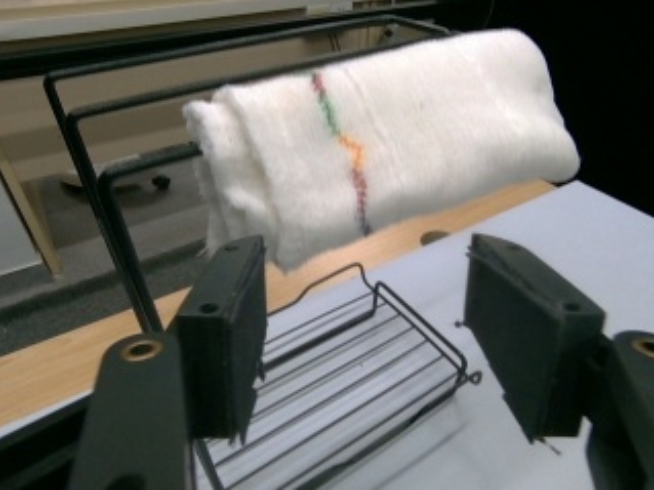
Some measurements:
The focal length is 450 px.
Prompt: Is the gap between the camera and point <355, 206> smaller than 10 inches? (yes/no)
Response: Yes.

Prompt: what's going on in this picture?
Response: a folded white cloth with a colorful stitched line hangs over a black metal rack, with an open gripper in front of it.

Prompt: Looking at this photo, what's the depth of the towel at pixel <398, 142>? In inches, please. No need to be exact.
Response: Approximately 6 inches.

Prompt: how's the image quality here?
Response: a bit soft and grainy

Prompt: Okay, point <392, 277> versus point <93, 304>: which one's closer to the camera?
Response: Point <392, 277>.

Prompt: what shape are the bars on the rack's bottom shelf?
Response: thin and straight

